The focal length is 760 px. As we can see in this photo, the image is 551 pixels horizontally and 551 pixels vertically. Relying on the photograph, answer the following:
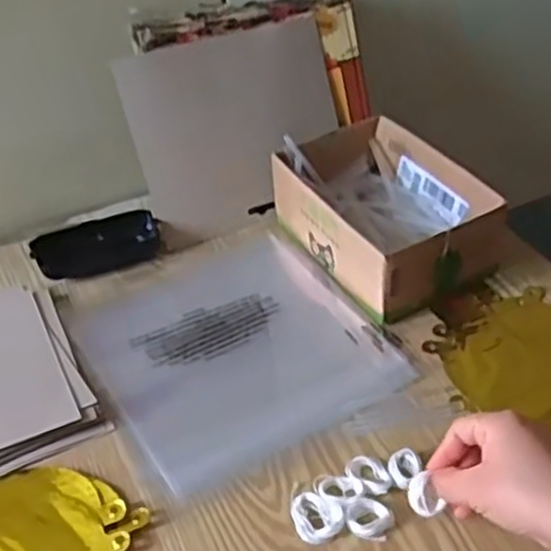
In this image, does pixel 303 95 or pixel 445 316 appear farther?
pixel 303 95

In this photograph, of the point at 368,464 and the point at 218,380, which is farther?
the point at 218,380

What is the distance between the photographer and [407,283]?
0.604 m

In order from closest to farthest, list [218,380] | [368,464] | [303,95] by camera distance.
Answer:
[368,464] < [218,380] < [303,95]

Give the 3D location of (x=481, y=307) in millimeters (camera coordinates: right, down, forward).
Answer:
(174, 28, 628)

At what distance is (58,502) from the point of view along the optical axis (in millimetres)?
503

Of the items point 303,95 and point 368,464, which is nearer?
point 368,464

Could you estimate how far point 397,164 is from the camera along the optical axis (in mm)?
734

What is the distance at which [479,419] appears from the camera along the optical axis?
0.441 meters

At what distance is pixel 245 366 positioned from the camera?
599 millimetres

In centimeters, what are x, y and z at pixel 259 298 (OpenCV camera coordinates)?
(-1.3, 2.2, 66.2)

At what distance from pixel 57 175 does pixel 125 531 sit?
0.412m

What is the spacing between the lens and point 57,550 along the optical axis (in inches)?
18.67

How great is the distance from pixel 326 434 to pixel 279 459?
39 mm

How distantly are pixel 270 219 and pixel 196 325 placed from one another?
0.160 meters

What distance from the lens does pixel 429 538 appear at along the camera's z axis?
458mm

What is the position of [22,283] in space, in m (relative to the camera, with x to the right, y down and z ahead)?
(-0.220, 0.011, 0.691)

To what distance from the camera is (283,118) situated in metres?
0.756

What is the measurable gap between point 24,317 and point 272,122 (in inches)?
11.48

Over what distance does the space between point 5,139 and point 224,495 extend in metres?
0.424

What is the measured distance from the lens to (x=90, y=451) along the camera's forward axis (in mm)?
539

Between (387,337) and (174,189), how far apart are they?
254 millimetres

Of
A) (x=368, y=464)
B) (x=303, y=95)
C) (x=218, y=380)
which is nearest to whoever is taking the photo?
(x=368, y=464)
